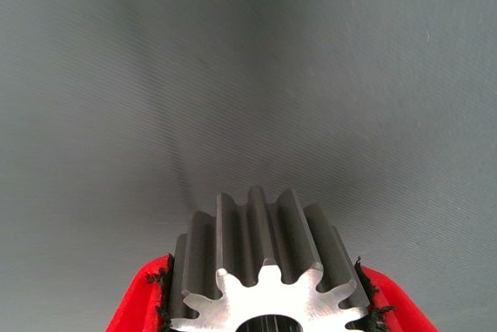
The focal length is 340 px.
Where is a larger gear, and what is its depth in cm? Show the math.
Pixel: (266, 291)
Endpoints: (173, 280), (365, 296)
Size in the image = √((365 − 173)² + (296 − 280)²) = 193 px
Physical size ≈ 4.5 cm
Distance from the camera = focal length × physical size / size in the image = 340 × 4.5 / 193 = 7.9 cm
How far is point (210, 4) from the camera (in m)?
0.099
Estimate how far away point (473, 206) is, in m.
0.153
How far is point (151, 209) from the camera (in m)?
0.141
